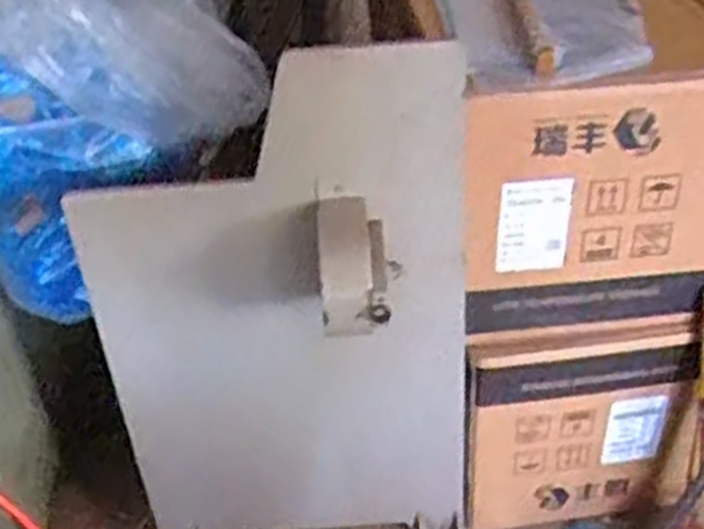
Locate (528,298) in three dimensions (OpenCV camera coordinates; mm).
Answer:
(279, 54, 1484)

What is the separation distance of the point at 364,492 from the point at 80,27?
0.93m

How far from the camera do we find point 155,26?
5.149 feet

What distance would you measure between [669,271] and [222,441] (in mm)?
800

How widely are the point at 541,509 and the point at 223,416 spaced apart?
61.1 centimetres

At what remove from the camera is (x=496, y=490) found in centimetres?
170.5

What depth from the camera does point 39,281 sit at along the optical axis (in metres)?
1.53

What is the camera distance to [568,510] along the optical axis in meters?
1.74

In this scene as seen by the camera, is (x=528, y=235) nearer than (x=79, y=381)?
Yes

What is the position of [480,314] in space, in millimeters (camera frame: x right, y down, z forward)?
(204, 80, 1491)

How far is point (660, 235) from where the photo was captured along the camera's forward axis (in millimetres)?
1446

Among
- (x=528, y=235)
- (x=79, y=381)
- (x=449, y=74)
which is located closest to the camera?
(x=449, y=74)

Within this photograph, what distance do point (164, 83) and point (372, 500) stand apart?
0.83m

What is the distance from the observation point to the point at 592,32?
1.38 meters

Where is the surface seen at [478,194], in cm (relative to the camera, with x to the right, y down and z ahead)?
(18.6, -10.3, 137.9)

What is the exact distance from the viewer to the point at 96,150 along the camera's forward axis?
1.48 m

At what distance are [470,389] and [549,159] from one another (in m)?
0.42

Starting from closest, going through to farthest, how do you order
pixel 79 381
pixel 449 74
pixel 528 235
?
pixel 449 74, pixel 528 235, pixel 79 381

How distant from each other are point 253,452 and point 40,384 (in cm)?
39.6

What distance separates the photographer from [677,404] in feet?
5.39

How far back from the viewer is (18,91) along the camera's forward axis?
142.3 cm

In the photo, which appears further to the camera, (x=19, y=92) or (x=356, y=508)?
(x=356, y=508)

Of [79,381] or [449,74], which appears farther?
[79,381]
